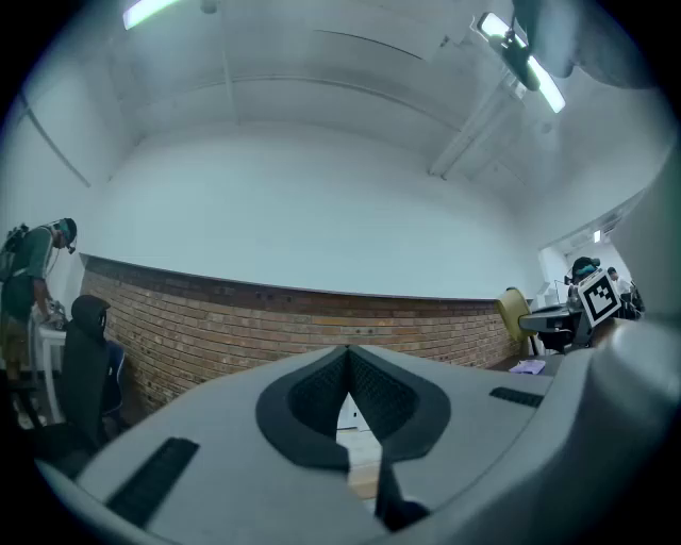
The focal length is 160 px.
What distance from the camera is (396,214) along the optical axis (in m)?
1.188

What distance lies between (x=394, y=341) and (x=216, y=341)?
45.81 inches

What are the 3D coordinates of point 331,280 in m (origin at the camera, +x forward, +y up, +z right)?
(0.924, -0.058, -0.067)

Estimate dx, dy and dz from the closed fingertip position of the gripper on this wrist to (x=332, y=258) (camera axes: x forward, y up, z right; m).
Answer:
(0.856, 0.129, -0.072)

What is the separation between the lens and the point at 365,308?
1.063 meters

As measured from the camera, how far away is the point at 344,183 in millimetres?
1170

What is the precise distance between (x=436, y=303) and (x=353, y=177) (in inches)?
49.06

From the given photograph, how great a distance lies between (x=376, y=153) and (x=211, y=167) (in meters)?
1.522

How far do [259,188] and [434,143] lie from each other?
1975 millimetres

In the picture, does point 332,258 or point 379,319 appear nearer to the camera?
point 332,258

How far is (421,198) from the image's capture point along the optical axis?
4.358ft

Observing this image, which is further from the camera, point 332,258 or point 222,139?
point 222,139

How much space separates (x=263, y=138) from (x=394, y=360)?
1.859 meters

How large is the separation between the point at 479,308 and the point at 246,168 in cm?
243.8

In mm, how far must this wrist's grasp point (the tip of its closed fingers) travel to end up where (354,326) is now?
956

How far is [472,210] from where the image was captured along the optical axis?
1520mm

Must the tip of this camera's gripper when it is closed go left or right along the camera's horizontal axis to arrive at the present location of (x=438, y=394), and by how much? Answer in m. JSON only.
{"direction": "right", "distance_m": 0.031}

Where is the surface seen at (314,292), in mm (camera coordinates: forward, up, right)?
(1024, -140, -185)

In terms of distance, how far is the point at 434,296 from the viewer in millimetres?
1048

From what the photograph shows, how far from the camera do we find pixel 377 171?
1300mm

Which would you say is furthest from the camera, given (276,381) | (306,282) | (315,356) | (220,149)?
(220,149)

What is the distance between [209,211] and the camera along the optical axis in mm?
876

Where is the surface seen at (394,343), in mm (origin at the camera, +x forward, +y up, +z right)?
(1028, -504, 354)

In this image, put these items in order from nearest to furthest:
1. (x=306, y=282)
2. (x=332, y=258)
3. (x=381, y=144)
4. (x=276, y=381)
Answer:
1. (x=276, y=381)
2. (x=306, y=282)
3. (x=332, y=258)
4. (x=381, y=144)

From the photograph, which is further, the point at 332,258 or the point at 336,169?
the point at 336,169

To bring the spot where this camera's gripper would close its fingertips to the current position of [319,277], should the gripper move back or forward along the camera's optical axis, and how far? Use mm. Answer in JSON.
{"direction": "forward", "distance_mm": 806}

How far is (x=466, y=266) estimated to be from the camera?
121.4 cm
